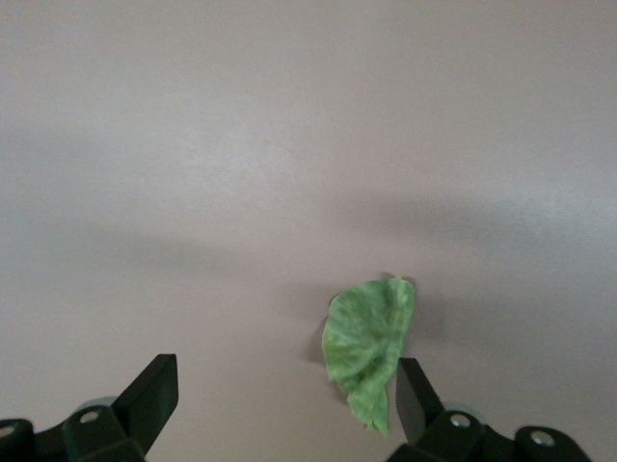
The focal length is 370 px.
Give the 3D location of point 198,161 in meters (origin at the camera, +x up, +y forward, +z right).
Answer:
(0.065, 0.329, -0.100)

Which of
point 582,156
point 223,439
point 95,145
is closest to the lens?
point 582,156

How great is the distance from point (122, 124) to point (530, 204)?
1.183 ft

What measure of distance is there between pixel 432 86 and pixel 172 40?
0.22 m

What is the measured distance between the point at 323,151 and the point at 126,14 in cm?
20.6

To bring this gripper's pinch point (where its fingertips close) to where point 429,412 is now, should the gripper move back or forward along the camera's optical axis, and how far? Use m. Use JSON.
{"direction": "back", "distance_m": 0.050}

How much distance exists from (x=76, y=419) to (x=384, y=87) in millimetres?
299

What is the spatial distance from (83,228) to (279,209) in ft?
0.61

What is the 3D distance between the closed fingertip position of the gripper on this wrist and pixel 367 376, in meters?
0.18

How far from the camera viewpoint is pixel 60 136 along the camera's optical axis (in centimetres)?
33.5

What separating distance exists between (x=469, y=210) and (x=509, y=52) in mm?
131

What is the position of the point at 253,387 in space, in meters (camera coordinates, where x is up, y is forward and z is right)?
(-0.144, 0.352, -0.055)

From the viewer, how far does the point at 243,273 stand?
339 millimetres

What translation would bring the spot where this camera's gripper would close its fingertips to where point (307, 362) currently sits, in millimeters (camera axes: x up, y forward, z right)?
(-56, 182, 6)

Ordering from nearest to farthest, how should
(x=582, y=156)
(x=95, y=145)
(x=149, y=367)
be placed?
(x=149, y=367), (x=582, y=156), (x=95, y=145)

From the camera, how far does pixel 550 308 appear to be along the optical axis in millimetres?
324

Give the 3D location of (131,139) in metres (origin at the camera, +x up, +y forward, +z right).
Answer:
(0.086, 0.330, -0.160)

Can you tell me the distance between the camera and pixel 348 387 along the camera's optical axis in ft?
1.06

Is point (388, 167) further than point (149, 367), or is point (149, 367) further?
point (388, 167)

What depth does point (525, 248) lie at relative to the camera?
319 millimetres

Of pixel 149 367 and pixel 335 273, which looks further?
pixel 335 273

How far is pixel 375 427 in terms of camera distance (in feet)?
1.13

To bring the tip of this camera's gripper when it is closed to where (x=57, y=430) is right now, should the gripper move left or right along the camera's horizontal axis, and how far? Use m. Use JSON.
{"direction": "left", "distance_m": 0.065}

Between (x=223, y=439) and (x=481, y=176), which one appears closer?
(x=481, y=176)

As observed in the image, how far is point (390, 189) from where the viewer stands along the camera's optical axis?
0.32 metres

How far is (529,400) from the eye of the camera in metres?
0.34

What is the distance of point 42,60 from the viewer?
1.074 ft
